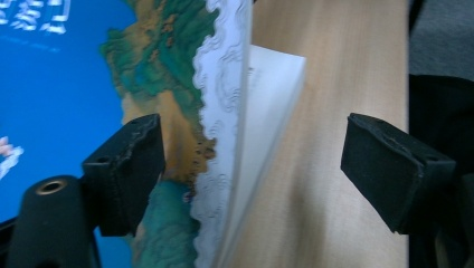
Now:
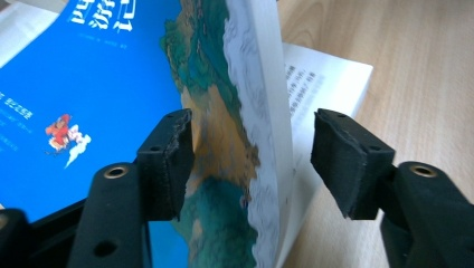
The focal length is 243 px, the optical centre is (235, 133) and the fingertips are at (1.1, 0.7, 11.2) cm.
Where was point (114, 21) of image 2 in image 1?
[42, 23]
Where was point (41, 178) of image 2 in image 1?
out of view
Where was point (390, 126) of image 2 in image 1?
[326, 113]
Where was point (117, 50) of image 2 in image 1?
[47, 54]
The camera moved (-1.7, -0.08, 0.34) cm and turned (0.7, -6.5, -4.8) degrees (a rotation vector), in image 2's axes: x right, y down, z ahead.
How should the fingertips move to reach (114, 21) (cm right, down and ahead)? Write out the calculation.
Same point in image 1: (42, 23)
Lens distortion: small
With the camera's turn undone = (42, 23) rotated by (-0.7, 6.5, 4.8) degrees = (93, 21)
Shift in x = 93 − 114 = -21 px
Pixels from centre = 93 − 235 = -142 px
Depth = (focal length × move right − pixels from centre × move ahead) ÷ shift = (243 × (-1.7) − (-142) × 0.34) ÷ (-21) = (-413.1 − (-48.28)) ÷ (-21) = -364.82 ÷ (-21) = 17.4 cm
Right of the camera ≈ -8.8 cm
Down from the camera ≈ -8.1 cm
From the fingertips = (right, down, depth) − fingertips = (-8.8, -8.1, 17.4) − (1.1, 0.7, 11.2) = (-9.9, -8.8, 6.2) cm
If I closed now, would that point be between the fingertips? no
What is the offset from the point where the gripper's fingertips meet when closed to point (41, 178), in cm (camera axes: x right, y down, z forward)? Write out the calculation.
Same point in image 1: out of view, so can't triangulate
Estimated depth ≈ 13.2 cm
Right of the camera ≈ -10.7 cm
Down from the camera ≈ 2.5 cm
From the fingertips = (right, down, depth) − fingertips = (-10.7, 2.5, 13.2) − (1.1, 0.7, 11.2) = (-11.8, 1.8, 2.0) cm
If I closed now, would that point be between the fingertips? no
